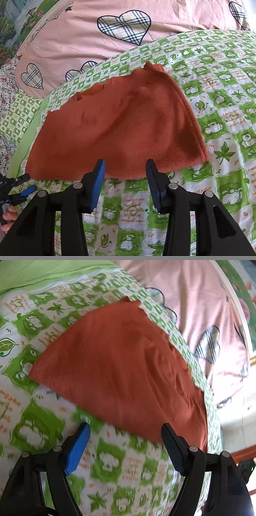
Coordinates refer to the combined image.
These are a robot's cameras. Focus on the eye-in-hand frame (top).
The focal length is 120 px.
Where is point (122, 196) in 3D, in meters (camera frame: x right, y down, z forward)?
(-0.008, 0.096, 0.154)

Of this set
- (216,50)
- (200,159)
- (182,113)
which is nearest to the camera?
(200,159)

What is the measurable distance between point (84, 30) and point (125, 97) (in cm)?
38.0

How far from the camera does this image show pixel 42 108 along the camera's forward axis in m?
0.599

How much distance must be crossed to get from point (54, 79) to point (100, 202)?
65.1 cm

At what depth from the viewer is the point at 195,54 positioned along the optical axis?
256 mm

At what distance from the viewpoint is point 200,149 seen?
13.1 centimetres

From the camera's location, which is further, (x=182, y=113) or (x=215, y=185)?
(x=182, y=113)

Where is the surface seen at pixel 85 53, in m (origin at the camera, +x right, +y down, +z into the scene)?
(-0.183, -0.327, 0.450)

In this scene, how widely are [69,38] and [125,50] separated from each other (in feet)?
0.825

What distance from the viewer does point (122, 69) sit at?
0.384 m

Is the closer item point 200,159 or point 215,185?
point 215,185

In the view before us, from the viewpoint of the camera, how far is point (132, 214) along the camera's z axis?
0.419ft

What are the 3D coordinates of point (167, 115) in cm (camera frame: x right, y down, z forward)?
(5.9, -1.8, 17.7)

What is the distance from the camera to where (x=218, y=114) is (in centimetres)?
15.1

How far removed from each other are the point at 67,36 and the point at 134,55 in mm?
311

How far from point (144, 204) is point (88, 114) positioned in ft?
0.817

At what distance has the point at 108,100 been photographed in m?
0.314

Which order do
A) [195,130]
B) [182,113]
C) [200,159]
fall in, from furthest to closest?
1. [182,113]
2. [195,130]
3. [200,159]

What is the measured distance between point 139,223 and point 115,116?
0.199 m

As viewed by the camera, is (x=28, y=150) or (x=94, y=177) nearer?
(x=94, y=177)

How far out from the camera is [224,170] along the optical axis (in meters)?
0.102

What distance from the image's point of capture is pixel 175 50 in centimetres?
29.7
